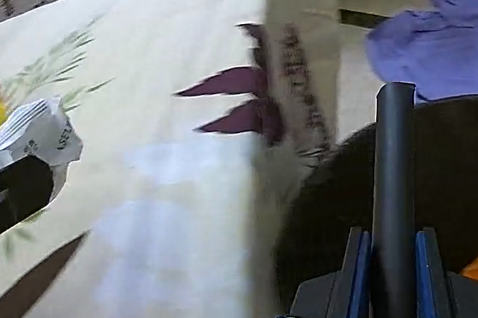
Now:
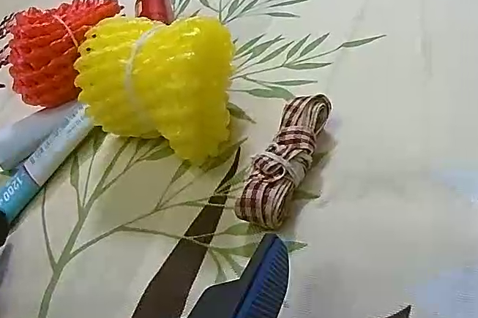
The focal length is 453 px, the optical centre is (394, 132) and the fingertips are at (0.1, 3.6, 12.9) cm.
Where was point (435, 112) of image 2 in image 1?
[126, 119]
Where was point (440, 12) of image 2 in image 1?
[155, 51]
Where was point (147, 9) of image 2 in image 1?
out of view
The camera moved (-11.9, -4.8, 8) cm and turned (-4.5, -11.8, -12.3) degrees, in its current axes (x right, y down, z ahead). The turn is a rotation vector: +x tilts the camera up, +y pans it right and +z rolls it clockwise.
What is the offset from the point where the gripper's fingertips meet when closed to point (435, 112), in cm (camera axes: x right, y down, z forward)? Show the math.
Same point in image 1: (126, 119)
Lens distortion: too large to triangulate
Depth ≈ 18.3 cm
Right of the camera = (x - centre x) * depth / focal length = (435 - 394) * 18.3 / 453 = 1.7 cm
Down from the camera = (y - centre y) * depth / focal length = (112 - 132) * 18.3 / 453 = -0.8 cm
From the fingertips = (right, down, depth) - fingertips = (1.7, -0.8, 18.3) - (0.1, 3.6, 12.9) = (1.6, -4.4, 5.4) cm
Would the fingertips close on that exact spot? no
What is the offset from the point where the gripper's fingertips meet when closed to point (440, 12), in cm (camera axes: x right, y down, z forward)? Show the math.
Same point in image 1: (155, 51)
Lens distortion: too large to triangulate
Depth ≈ 23.5 cm
Right of the camera ≈ 2.5 cm
Down from the camera ≈ -6.4 cm
From the fingertips = (right, down, depth) - fingertips = (2.5, -6.4, 23.5) - (0.1, 3.6, 12.9) = (2.4, -10.0, 10.6) cm
Would the fingertips close on that exact spot? no
